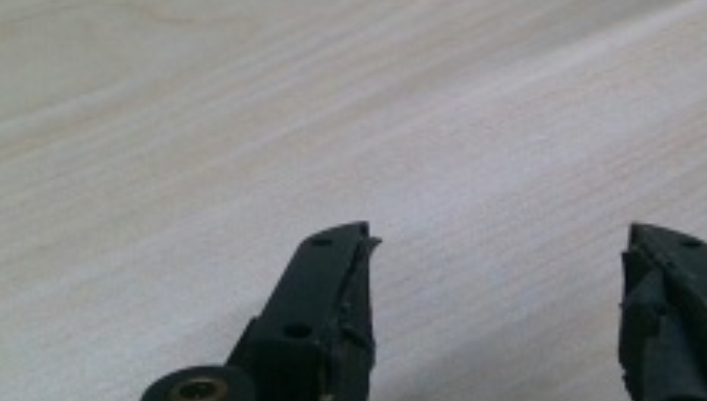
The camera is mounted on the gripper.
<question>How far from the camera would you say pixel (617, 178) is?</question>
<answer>About 14.2 cm.</answer>
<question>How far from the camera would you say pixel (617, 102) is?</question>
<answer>About 15.3 cm.</answer>
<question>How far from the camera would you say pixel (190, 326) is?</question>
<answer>About 13.2 cm.</answer>
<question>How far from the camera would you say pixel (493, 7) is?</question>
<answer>About 17.1 cm.</answer>
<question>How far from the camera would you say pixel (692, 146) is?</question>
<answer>About 14.5 cm.</answer>
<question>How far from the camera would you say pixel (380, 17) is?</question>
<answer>About 17.2 cm.</answer>
